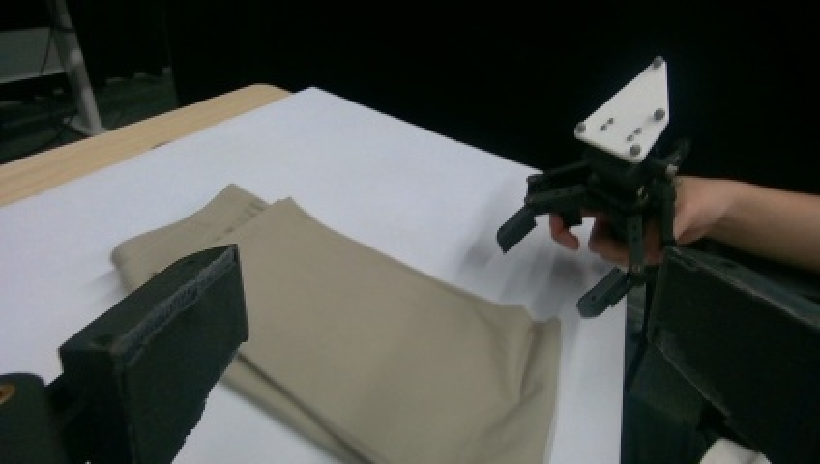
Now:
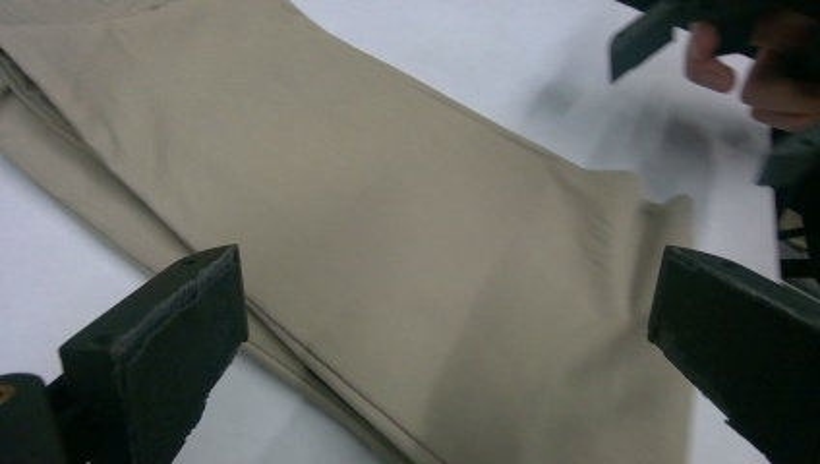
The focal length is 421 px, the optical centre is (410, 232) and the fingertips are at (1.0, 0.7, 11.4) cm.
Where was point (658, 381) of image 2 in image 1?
[528, 432]
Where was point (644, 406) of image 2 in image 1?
[518, 446]
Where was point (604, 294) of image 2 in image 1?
[504, 386]
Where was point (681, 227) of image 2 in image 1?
[552, 340]
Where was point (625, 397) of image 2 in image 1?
[512, 443]
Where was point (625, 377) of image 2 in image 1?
[513, 433]
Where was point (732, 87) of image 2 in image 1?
[578, 248]
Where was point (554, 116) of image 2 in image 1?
[476, 270]
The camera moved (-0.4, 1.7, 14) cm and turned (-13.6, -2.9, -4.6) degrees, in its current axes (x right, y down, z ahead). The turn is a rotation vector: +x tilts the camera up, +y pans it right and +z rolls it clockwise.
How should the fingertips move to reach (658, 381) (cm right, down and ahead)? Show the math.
Match in image 1: (528, 432)
Lens distortion: small
Corrected for the turn = (528, 432) rotated by (13.6, 2.9, 4.6) degrees = (529, 331)
Disparity in x = 529 − 658 = -129 px
Pixels from centre = 529 − 410 = 119 px
Depth = (focal length × move right − pixels from centre × move ahead) / disparity = (421 × (-0.4) − 119 × 14) / (-129) = (-168.4 − 1666) / (-129) = -1834.4 / (-129) = 14.2 cm
Right of the camera = (x − centre x) × depth / focal length = (658 − 410) × 14.2 / 421 = 8.4 cm
Down from the camera = (y − centre y) × depth / focal length = (381 − 232) × 14.2 / 421 = 5.0 cm
Offset = (right, down, depth) − fingertips = (8.4, 5.0, 14.2) − (1.0, 0.7, 11.4) = (7.4, 4.3, 2.8) cm
If I closed now, would that point be between the fingertips? no
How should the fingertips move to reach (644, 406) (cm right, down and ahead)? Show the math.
Match in image 1: (518, 446)
Lens distortion: small
Corrected for the turn = (518, 446) rotated by (13.6, 2.9, 4.6) degrees = (518, 342)
Disparity in x = 518 − 644 = -126 px
Pixels from centre = 518 − 410 = 108 px
Depth = (focal length × move right − pixels from centre × move ahead) / disparity = (421 × (-0.4) − 108 × 14) / (-126) = (-168.4 − 1512) / (-126) = -1680.4 / (-126) = 13.3 cm
Right of the camera = (x − centre x) × depth / focal length = (644 − 410) × 13.3 / 421 = 7.4 cm
Down from the camera = (y − centre y) × depth / focal length = (406 − 232) × 13.3 / 421 = 5.5 cm
Offset = (right, down, depth) − fingertips = (7.4, 5.5, 13.3) − (1.0, 0.7, 11.4) = (6.4, 4.8, 1.9) cm
If I closed now, would that point be between the fingertips? no
